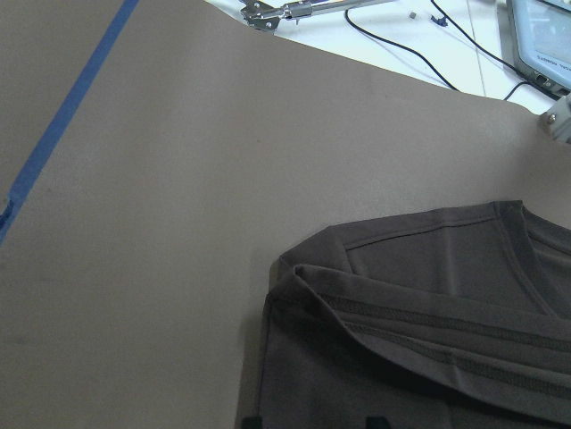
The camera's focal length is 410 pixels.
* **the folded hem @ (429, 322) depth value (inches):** 9.7
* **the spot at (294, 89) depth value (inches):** 12.5
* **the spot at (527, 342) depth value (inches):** 10.1
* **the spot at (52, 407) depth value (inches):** 7.1
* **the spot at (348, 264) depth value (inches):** 10.0
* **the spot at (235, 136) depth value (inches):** 11.1
